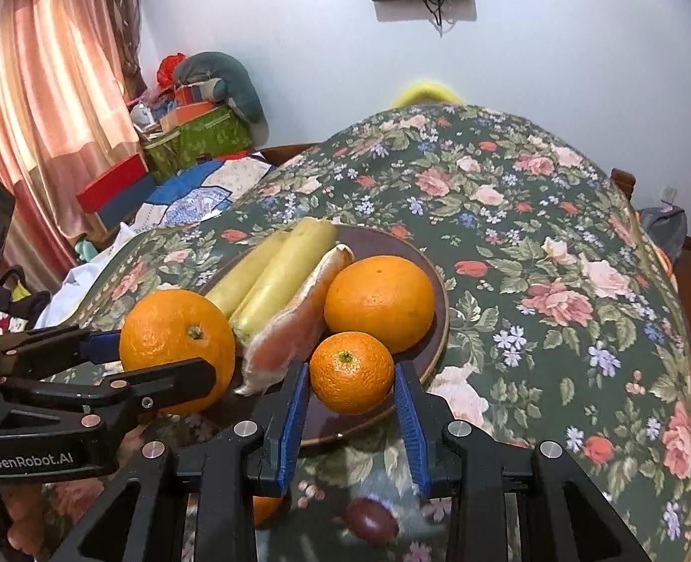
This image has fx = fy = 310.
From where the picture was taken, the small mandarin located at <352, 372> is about 4.1 in away.
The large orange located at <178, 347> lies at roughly 5.0 in from the camera.
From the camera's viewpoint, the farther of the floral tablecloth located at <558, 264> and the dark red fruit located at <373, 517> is the floral tablecloth.
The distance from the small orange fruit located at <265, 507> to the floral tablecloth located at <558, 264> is 10.9 in.
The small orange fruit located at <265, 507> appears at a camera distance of 4.2 in.
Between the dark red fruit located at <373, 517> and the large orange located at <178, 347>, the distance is 4.6 in.
